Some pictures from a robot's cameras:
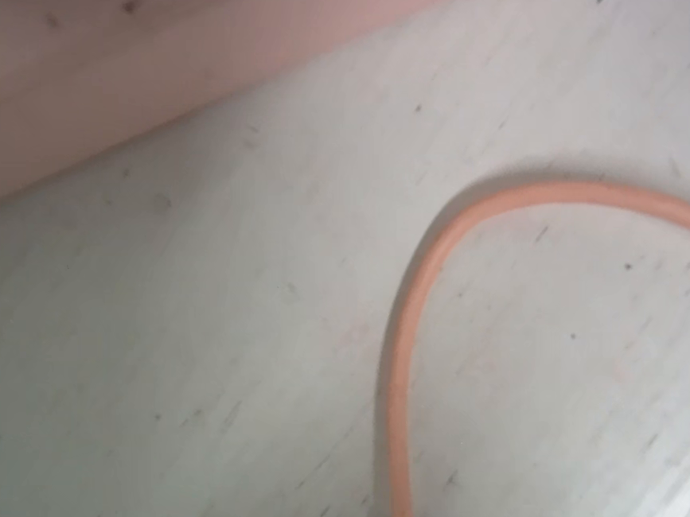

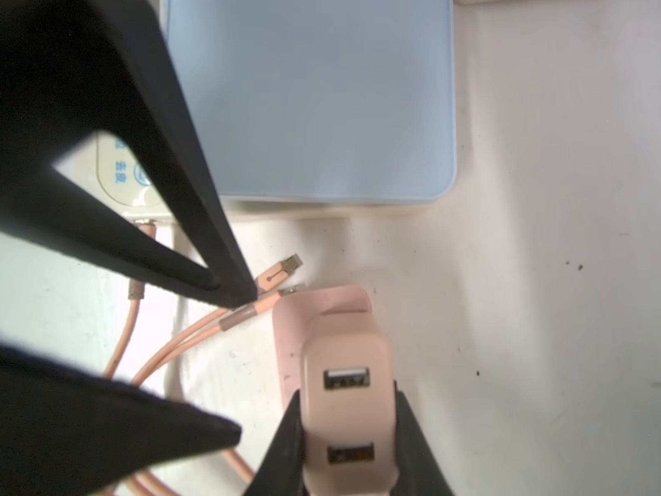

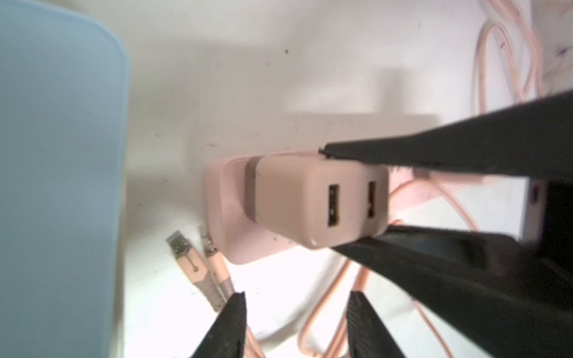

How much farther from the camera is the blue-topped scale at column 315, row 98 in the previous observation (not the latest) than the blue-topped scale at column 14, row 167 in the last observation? 0.04 m.
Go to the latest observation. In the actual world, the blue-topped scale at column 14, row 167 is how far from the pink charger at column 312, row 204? 0.08 m.
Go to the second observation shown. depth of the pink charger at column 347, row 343 0.08 m.
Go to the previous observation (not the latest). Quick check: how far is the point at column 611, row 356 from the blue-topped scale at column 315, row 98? 0.20 m.
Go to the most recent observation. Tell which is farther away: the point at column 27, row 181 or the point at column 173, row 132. The point at column 173, row 132.
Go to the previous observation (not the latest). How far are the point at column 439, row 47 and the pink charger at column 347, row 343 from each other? 0.12 m.
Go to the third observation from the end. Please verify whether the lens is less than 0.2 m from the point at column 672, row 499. Yep.
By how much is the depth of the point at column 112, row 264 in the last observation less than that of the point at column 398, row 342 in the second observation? 0.06 m.
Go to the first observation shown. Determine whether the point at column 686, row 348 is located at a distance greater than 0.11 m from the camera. Nope.
